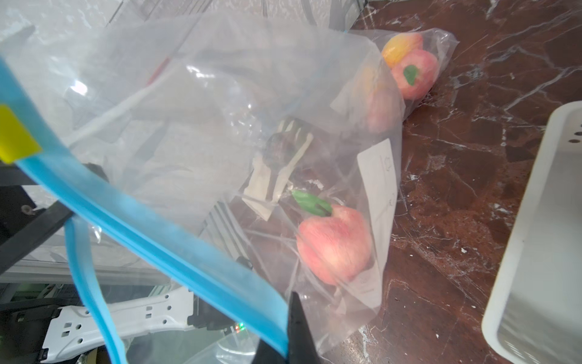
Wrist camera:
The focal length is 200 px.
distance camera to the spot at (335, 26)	61.0 cm
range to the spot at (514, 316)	24.4 cm
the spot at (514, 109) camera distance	30.8 cm
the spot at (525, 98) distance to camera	30.5 cm
